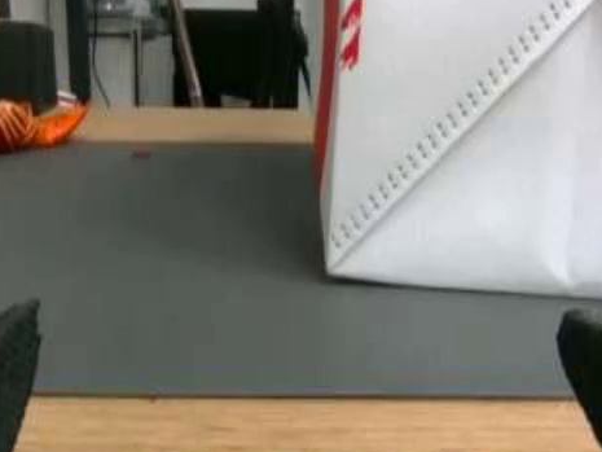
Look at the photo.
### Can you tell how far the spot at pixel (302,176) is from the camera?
I'd estimate 45.7 centimeters.

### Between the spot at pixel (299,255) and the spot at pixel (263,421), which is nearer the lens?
That would be the spot at pixel (263,421).

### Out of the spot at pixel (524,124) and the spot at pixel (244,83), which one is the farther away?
The spot at pixel (244,83) is the farther one.

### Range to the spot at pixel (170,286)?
It's 26.2 centimeters away.

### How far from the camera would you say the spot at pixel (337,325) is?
Somewhere near 23.4 centimeters.

